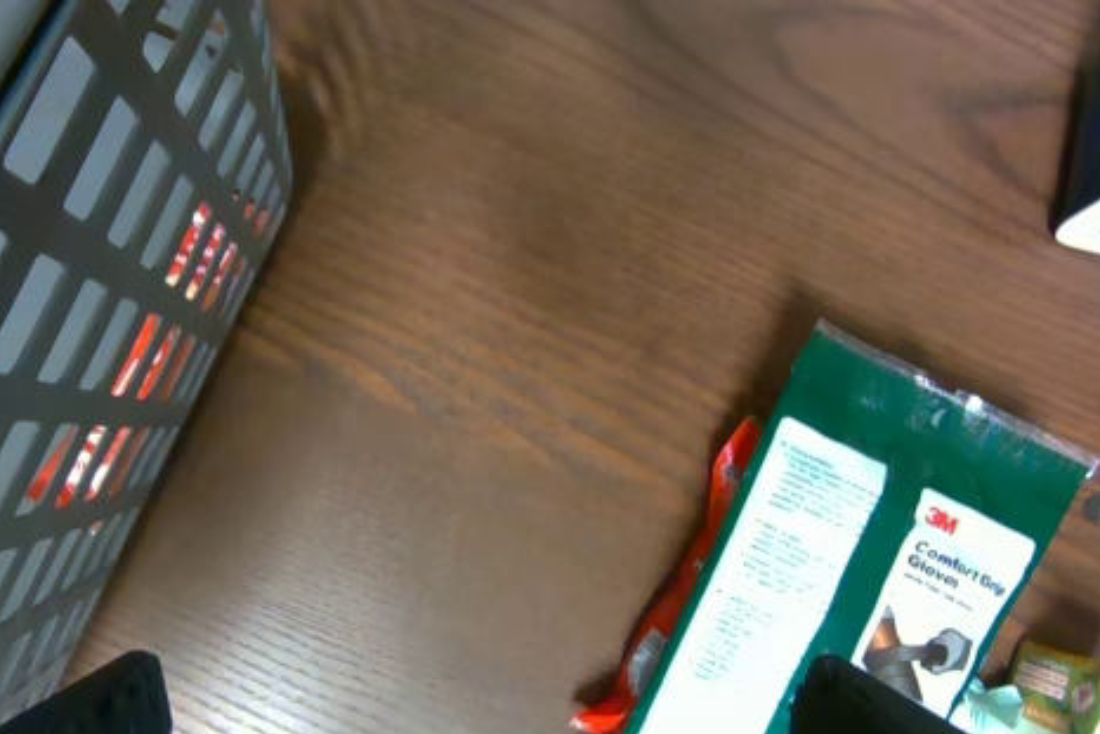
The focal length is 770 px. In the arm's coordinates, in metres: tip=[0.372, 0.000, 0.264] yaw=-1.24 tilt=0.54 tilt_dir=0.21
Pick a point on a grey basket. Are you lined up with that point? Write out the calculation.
Grey basket: at (15, 357)
Spot straight below the gripper: (432, 543)
Gap right in the picture ≈ -0.092 m
Gap up in the picture ≈ 0.053 m
Picture right, in the arm's axes = (cos(yaw), sin(yaw)) = (cos(-1.24), sin(-1.24)) = (0.325, -0.946)
Picture up, in the arm's axes = (-sin(yaw), cos(yaw)) = (0.946, 0.325)
Move = gap right * picture right + gap up * picture up = -0.092 * (0.325, -0.946) + 0.053 * (0.946, 0.325) = (0.020, 0.104) m
New position = tip + move = (0.372, 0.000) + (0.020, 0.104) = (0.392, 0.104) m
Distance to move = sqrt(0.020^2 + 0.104^2) = 0.106 m
Lined up (within 0.02 m)? 0.106 >= 0.02, so no
